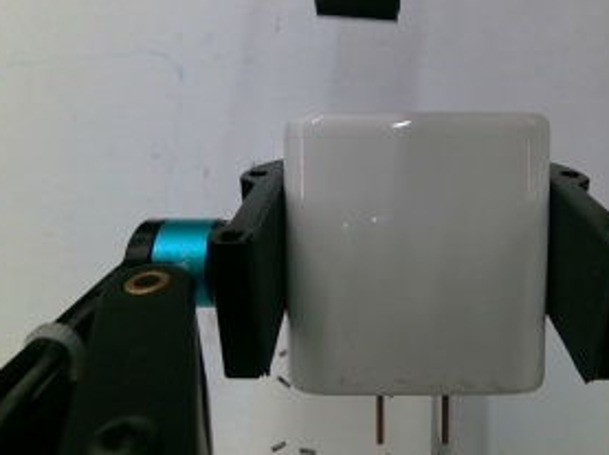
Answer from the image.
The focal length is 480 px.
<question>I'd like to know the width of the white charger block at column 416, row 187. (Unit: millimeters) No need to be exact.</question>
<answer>approximately 43 millimetres</answer>
